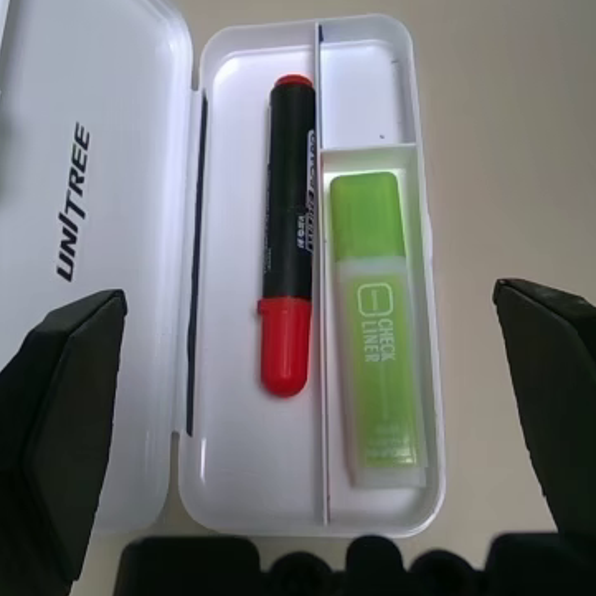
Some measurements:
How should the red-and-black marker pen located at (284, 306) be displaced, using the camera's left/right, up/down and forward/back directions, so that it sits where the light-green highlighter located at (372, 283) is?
right: 1.2 in, up: 0.3 in, forward: 0.0 in

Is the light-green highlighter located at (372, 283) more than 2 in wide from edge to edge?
nope

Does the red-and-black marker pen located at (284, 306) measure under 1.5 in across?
yep

